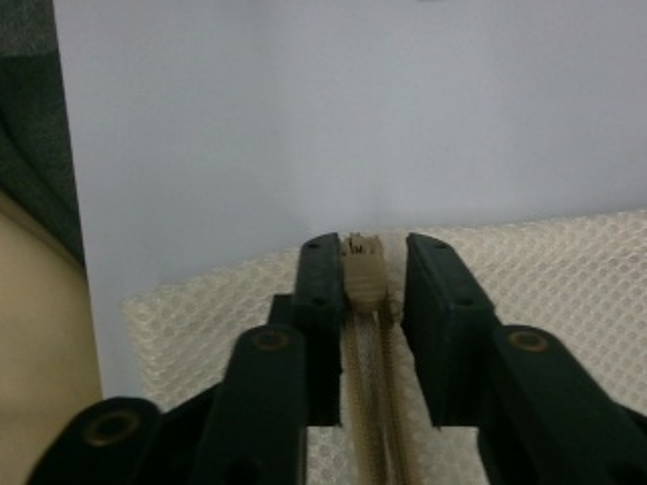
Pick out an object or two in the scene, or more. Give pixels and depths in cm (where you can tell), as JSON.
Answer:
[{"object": "tan zip slider", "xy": [364, 281], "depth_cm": 9.7}, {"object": "mesh", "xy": [615, 263]}]

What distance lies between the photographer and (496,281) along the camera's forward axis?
12.9 centimetres

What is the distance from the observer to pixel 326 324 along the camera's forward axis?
0.241 feet

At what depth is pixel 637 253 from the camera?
12.9 cm

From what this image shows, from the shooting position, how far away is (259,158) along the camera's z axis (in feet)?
0.462

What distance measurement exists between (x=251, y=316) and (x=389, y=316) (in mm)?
44

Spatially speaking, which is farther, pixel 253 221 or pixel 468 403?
pixel 253 221

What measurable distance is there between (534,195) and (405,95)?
0.052 metres

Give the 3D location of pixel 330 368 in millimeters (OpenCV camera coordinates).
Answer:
(1, 21, 74)

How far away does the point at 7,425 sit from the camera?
173mm

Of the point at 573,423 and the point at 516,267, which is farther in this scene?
the point at 516,267

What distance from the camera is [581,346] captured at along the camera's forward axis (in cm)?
12.9

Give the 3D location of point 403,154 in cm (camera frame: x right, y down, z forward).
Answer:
(2.5, -2.8, 13.9)

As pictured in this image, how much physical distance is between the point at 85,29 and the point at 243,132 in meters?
0.063

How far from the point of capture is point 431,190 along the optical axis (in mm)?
138

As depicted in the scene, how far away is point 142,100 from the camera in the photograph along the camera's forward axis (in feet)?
0.469

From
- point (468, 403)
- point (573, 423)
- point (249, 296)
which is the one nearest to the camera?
point (573, 423)

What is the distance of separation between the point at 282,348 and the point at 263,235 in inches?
3.02
